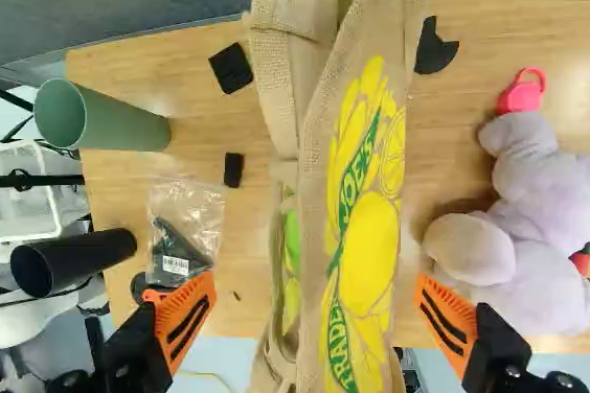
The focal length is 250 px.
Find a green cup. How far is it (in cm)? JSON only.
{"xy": [99, 117], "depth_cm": 31.7}
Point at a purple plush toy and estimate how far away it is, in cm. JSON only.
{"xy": [556, 209], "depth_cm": 28.4}
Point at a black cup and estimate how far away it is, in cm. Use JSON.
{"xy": [72, 260], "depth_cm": 38.5}
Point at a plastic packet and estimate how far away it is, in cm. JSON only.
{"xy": [187, 231], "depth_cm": 48.8}
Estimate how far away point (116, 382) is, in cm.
7.2
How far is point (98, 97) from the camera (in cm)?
32.0
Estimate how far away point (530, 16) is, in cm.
34.5
